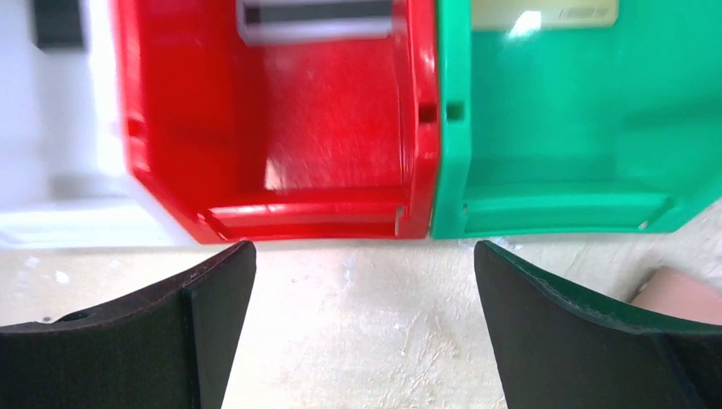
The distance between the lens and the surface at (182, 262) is 232 mm.
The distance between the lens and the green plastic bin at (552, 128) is 206 mm.
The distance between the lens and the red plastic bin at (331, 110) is 213 mm.
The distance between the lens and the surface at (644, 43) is 196 mm.
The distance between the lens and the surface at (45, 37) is 217 mm.
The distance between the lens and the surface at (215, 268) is 111 mm.
